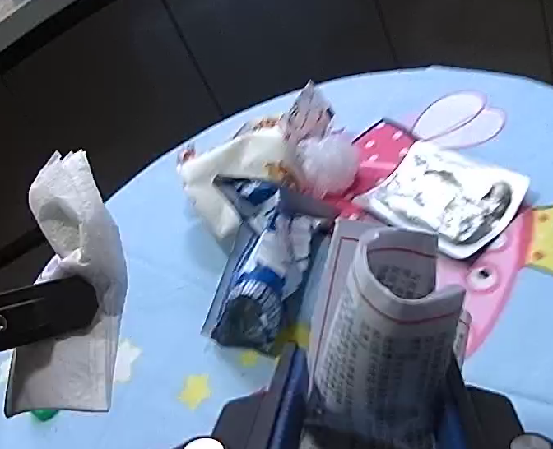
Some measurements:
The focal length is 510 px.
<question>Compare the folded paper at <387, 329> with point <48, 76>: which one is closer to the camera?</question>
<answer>The folded paper at <387, 329>.</answer>
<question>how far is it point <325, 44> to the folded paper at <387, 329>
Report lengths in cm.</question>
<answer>85.3 cm.</answer>
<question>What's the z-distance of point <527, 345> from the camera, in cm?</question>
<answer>20.9 cm.</answer>
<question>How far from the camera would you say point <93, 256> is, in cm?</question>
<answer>17.4 cm.</answer>
